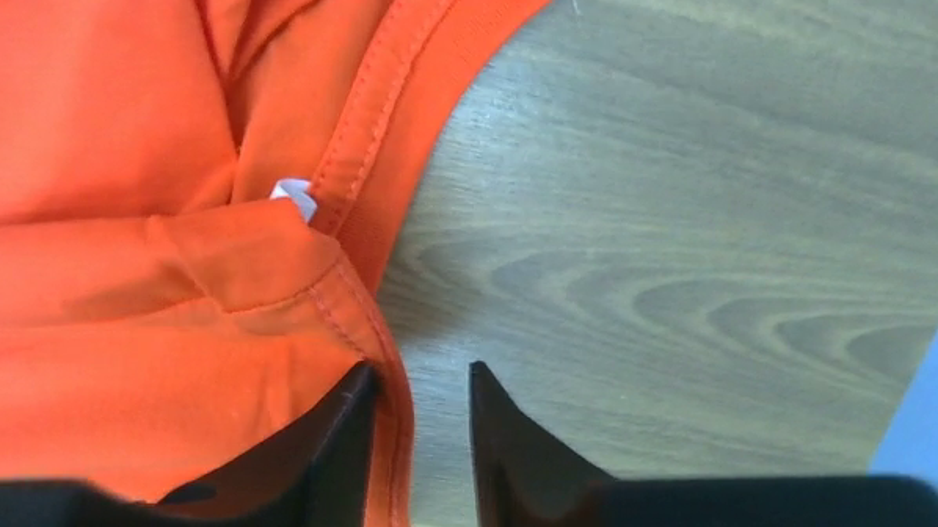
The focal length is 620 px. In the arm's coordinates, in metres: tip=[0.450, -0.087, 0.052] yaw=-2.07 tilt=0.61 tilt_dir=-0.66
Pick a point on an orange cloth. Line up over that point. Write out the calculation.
Orange cloth: at (145, 314)
Spot straight below the gripper: (409, 331)
Offset right in the image ~ -0.068 m
Offset up in the image ~ 0.013 m
Image right, in the arm's axes = (cos(yaw), sin(yaw)) = (cos(-2.07), sin(-2.07)) = (-0.479, -0.878)
Image up, in the arm's axes = (-sin(yaw), cos(yaw)) = (0.878, -0.479)
Move = offset right * image right + offset up * image up = -0.068 * (-0.479, -0.878) + 0.013 * (0.878, -0.479) = (0.044, 0.053) m
Target = tip + move = (0.450, -0.087) + (0.044, 0.053) = (0.494, -0.034) m
Distance to move = sqrt(0.044**2 + 0.053**2) = 0.069 m
Lined up before the move (within 0.02 m)? 0.069 >= 0.02, so no
